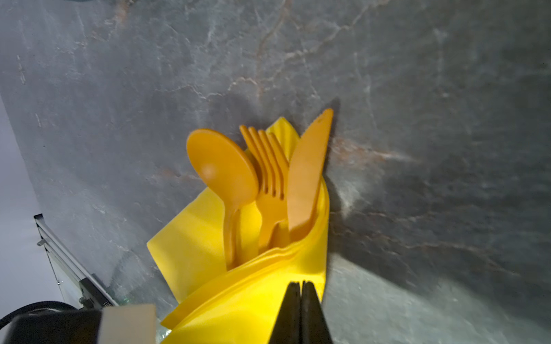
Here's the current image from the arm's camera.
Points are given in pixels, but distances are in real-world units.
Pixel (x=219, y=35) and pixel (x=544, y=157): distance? 0.129 meters
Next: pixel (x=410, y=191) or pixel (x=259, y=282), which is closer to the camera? pixel (x=410, y=191)
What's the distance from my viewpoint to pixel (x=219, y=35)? 0.113 meters
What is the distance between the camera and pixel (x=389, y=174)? 0.083 meters
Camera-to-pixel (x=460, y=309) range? 0.082 meters
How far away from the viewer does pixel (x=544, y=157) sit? 0.056 meters
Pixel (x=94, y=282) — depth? 0.409 meters
